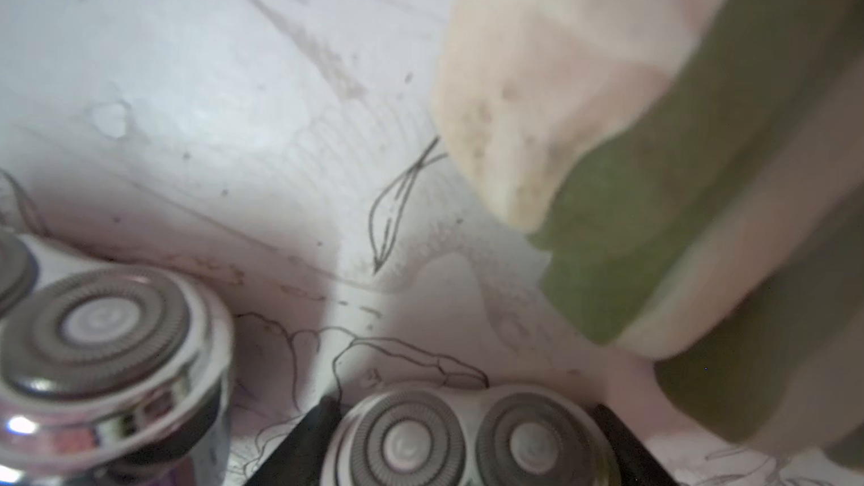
Prompt: What lateral offset do the fingertips have to make up to be aligned with the green-striped cloth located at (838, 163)?
Response: Right by 1.8 in.

Prompt: The green-striped cloth - up or down from the gripper's centerline in the wrist image?
Response: Up.

